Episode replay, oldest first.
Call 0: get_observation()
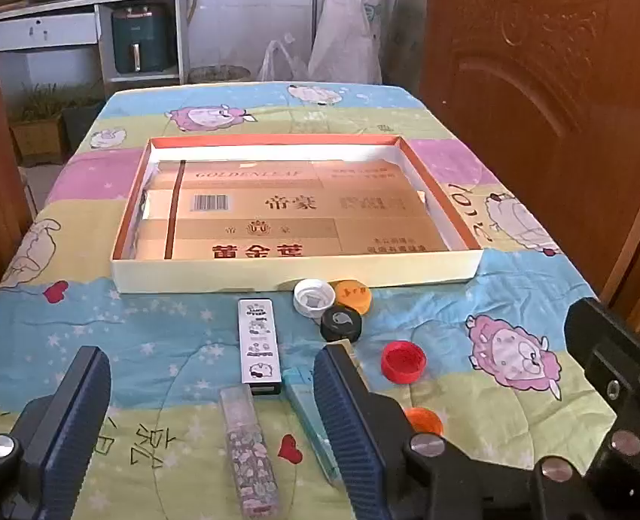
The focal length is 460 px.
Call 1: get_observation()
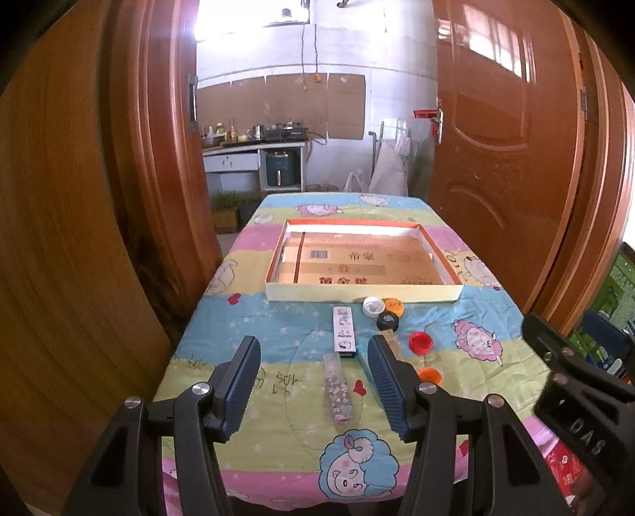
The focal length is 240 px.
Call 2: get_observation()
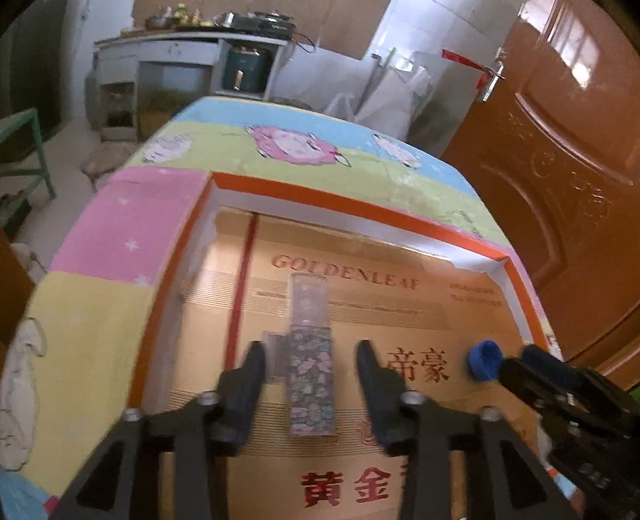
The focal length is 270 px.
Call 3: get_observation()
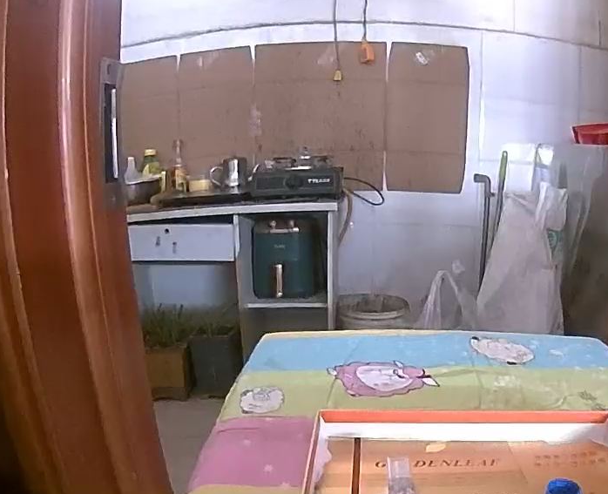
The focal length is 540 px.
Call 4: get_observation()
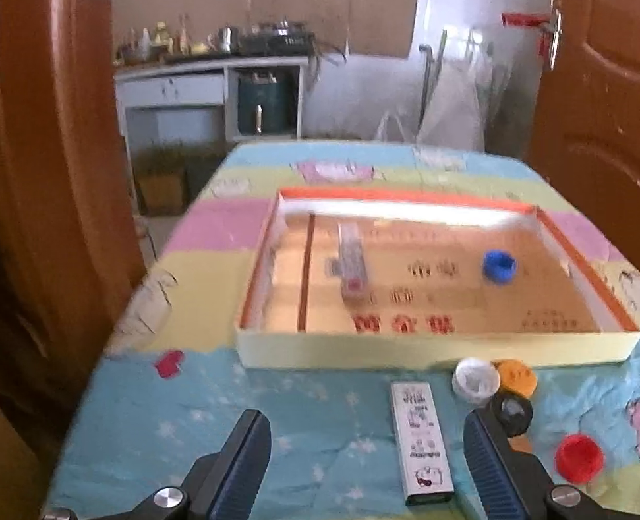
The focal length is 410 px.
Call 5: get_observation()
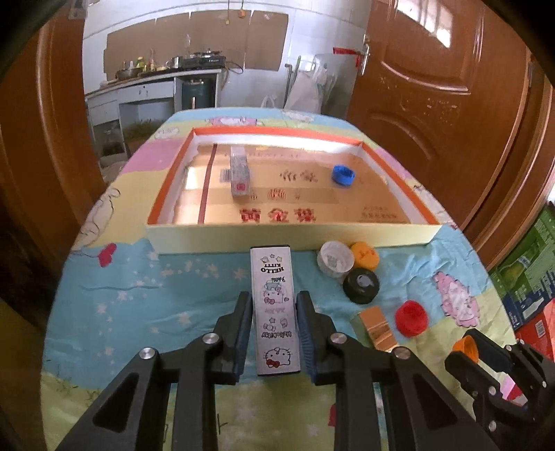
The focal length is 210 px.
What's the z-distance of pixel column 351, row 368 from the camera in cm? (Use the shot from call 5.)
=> 6.1 centimeters.
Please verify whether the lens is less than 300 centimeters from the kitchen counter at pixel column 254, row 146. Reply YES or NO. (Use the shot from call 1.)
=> YES.
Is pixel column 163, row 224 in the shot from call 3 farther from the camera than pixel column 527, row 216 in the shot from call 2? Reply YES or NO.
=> YES.
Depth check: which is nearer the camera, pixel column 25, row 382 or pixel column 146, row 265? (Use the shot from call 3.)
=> Pixel column 25, row 382.
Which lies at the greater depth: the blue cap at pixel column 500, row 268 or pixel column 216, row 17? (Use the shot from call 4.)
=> Pixel column 216, row 17.
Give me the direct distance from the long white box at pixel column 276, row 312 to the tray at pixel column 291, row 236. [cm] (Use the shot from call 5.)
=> 7.1 centimeters.
